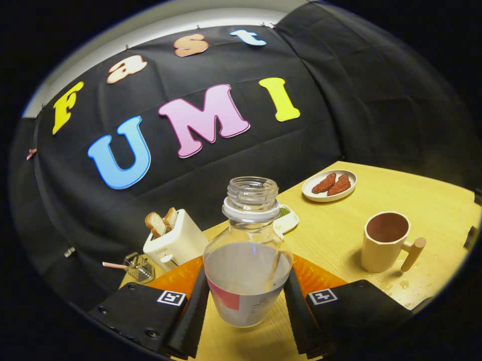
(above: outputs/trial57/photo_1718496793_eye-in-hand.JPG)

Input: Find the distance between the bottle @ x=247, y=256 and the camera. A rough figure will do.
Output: 3in.
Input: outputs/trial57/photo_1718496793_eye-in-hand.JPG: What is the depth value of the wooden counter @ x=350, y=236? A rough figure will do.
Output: 12in.
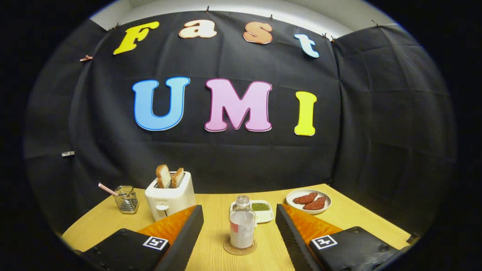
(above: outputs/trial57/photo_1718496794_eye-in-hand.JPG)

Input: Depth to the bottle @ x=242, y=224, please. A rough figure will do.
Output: 10in.
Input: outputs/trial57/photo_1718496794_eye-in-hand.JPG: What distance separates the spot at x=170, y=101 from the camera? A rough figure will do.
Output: 27in.
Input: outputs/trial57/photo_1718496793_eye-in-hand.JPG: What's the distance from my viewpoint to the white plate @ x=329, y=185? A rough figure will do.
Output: 21in.
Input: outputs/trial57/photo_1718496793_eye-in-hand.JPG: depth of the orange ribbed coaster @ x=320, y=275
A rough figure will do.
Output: 3in.
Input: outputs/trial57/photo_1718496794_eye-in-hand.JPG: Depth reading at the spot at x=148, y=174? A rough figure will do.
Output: 25in.
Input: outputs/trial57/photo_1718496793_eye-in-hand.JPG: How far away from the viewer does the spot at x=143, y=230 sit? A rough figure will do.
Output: 24in.
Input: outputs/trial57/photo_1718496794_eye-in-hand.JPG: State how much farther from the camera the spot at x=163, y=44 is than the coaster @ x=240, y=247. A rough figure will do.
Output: 15in.
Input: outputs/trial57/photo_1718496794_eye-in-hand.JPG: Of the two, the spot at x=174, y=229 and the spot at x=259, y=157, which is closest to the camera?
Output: The spot at x=174, y=229.
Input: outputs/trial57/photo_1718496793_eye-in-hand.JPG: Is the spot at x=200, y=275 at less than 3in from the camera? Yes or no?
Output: No.
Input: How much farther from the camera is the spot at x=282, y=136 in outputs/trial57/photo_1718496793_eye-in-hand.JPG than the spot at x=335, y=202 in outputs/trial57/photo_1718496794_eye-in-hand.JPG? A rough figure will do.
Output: 11in.
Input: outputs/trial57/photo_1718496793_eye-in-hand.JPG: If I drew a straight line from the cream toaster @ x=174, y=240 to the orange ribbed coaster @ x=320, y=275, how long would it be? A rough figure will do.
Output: 12in.
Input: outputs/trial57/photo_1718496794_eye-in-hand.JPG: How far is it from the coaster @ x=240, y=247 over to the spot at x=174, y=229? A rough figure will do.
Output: 12in.
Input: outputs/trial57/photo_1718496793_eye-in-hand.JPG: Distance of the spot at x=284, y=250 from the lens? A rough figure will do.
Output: 4in.
